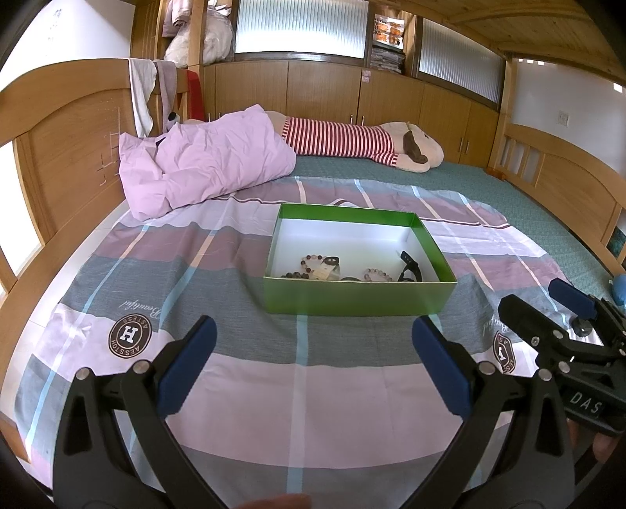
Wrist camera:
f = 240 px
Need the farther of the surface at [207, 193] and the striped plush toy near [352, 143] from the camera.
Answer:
the striped plush toy near [352, 143]
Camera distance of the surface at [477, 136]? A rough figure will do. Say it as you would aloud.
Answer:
one thousand two hundred three millimetres
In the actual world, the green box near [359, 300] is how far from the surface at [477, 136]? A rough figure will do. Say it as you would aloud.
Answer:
one thousand five hundred ninety-five millimetres
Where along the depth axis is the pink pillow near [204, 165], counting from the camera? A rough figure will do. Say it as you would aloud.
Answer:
five hundred sixty-three millimetres
